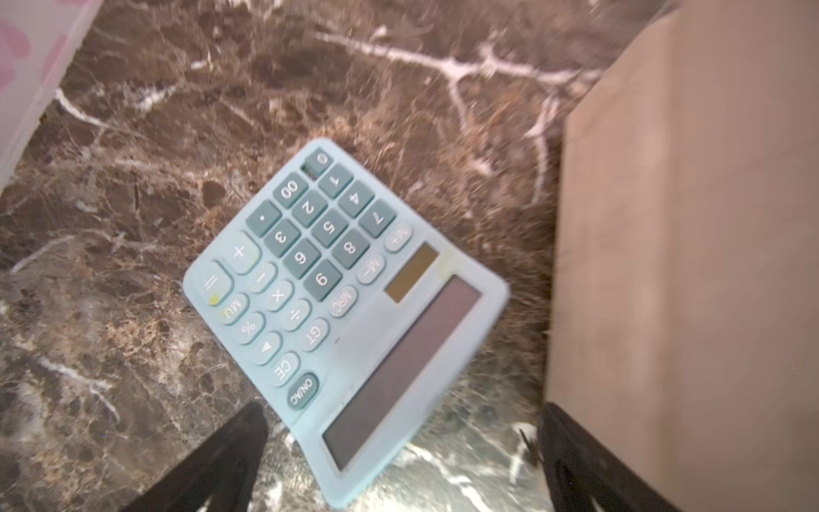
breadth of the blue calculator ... 136 mm
